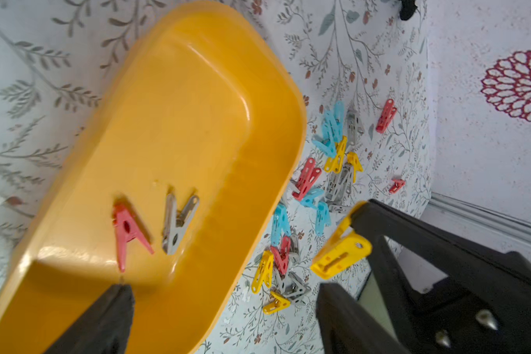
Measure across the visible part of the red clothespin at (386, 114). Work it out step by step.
Real size ≈ 5.8 cm
Edge pixels: (379, 132), (393, 101)
Apparent size = √((393 − 379)² + (132 − 101)²) = 34 px
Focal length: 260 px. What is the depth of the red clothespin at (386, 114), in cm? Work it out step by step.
Distance from the camera = focal length × real size / apparent size = 260 × 5.8 / 34 = 44.4 cm
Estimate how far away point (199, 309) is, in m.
0.23
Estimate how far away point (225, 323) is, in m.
0.35
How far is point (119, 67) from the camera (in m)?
0.19
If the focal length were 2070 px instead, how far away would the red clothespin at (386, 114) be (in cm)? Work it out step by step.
Distance from the camera = focal length × real size / apparent size = 2070 × 5.8 / 34 = 353.1 cm
